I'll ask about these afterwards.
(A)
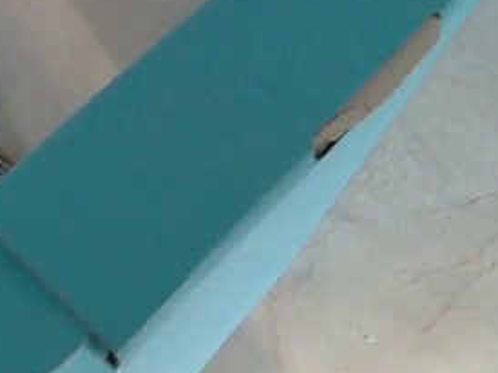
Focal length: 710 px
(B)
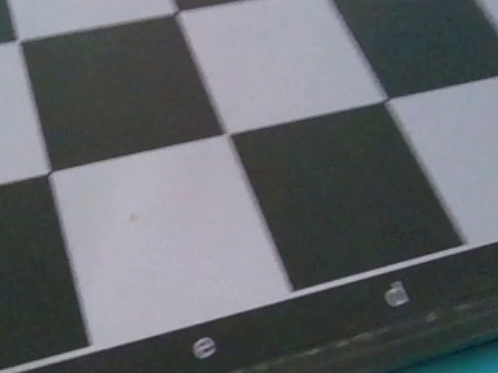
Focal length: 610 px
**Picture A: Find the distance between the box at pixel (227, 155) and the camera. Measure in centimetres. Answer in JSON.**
{"result_cm": 10.7}

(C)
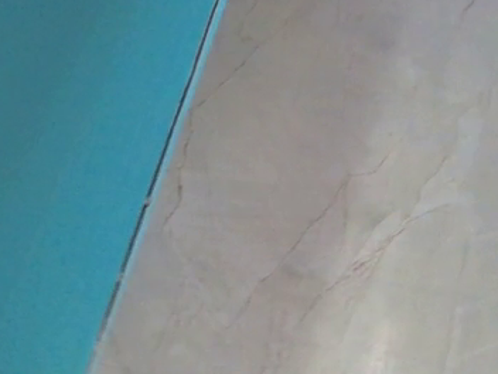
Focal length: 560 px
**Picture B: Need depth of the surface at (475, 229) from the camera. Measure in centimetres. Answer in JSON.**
{"result_cm": 13.2}

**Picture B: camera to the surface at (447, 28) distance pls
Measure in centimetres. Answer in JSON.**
{"result_cm": 16.6}

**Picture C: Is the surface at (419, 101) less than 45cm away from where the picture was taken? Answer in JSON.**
{"result": true}

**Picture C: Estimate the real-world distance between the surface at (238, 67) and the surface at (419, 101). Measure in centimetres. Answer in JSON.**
{"result_cm": 10.7}

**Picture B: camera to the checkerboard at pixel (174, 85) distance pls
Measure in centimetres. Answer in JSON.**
{"result_cm": 14.4}

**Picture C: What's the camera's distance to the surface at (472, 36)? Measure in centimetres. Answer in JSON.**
{"result_cm": 37.4}

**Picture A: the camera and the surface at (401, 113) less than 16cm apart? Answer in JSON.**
{"result": false}

